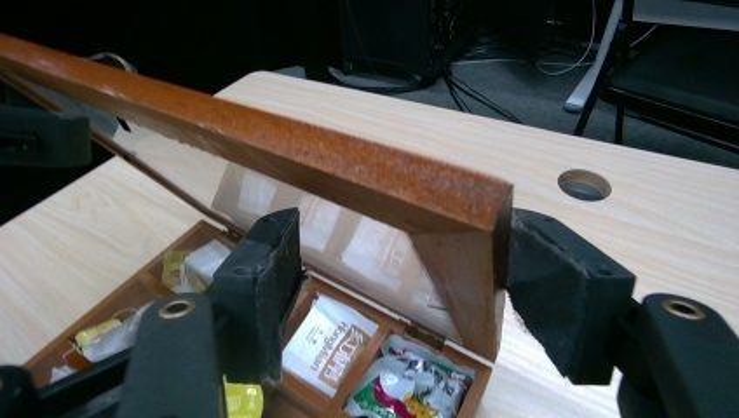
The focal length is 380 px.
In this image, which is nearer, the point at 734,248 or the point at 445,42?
the point at 734,248

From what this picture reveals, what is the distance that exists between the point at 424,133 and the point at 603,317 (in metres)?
0.422

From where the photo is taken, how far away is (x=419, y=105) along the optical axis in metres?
0.523

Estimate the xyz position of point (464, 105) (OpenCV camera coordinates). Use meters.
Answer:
(0.414, -0.449, 1.619)

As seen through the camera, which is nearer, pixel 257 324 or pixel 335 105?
pixel 257 324

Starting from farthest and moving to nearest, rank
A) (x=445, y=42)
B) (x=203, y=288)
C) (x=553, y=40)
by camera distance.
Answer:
(x=553, y=40) > (x=445, y=42) > (x=203, y=288)

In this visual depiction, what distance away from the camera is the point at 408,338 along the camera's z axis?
0.233 metres

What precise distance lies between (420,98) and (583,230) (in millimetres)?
1446

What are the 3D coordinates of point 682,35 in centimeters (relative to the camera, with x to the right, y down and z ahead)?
(84.6, -47.0, 101.1)

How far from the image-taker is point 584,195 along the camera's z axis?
372 millimetres

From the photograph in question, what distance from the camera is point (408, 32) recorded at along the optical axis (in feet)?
5.153

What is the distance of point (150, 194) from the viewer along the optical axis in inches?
17.43

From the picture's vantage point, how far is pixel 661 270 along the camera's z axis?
30.5 cm

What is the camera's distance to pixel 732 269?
0.299 metres

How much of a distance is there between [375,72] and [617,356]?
1834mm

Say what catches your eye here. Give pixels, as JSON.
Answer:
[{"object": "lid", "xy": [288, 152]}]

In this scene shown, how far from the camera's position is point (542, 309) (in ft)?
0.267

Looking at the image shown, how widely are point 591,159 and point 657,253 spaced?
0.130m
